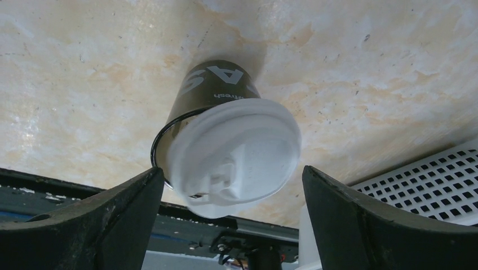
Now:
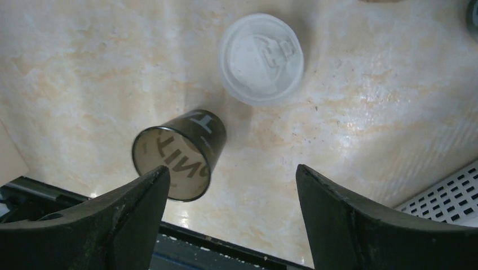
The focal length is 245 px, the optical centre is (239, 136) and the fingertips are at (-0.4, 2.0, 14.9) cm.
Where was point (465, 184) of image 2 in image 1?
[430, 176]
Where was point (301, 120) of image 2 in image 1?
[335, 100]
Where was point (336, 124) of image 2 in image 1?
[363, 110]
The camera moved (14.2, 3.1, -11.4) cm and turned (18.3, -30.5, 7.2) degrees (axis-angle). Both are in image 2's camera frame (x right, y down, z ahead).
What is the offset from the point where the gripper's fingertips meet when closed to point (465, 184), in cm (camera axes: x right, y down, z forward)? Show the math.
Same point in image 1: (430, 176)
Lens distortion: small
With the camera's turn undone = (430, 176) rotated by (-18.3, 30.5, -7.2) degrees = (992, 303)
Disparity in x = 992 - 465 = 527 px
Pixels from centre = 992 - 239 = 753 px
Depth = (focal length * move right - pixels from centre * move ahead) / disparity = (245 * 14.2 - 753 * (-11.4)) / 527 = (3479 - (-8584.2)) / 527 = 12063.2 / 527 = 22.9 cm
Right of the camera ~ 21.5 cm
Down from the camera ~ 4.6 cm
Offset = (right, down, depth) - fingertips = (21.5, 4.6, 22.9) - (-0.4, 2.0, 14.9) = (21.9, 2.6, 8.0) cm
Between the fingers? no
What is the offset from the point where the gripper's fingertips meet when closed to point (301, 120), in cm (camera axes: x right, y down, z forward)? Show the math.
Same point in image 1: (335, 100)
Lens distortion: small
With the camera's turn undone = (335, 100) rotated by (-18.3, 30.5, -7.2) degrees = (546, 154)
Disparity in x = 546 - 301 = 245 px
Pixels from centre = 546 - 239 = 307 px
Depth = (focal length * move right - pixels from centre * move ahead) / disparity = (245 * 14.2 - 307 * (-11.4)) / 245 = (3479 - (-3499.8)) / 245 = 6978.8 / 245 = 28.5 cm
Right of the camera = (x - centre x) * depth / focal length = (301 - 239) * 28.5 / 245 = 7.2 cm
Down from the camera = (y - centre y) * depth / focal length = (120 - 136) * 28.5 / 245 = -1.9 cm
Offset = (right, down, depth) - fingertips = (7.2, -1.9, 28.5) - (-0.4, 2.0, 14.9) = (7.6, -3.9, 13.6) cm
Between the fingers? no
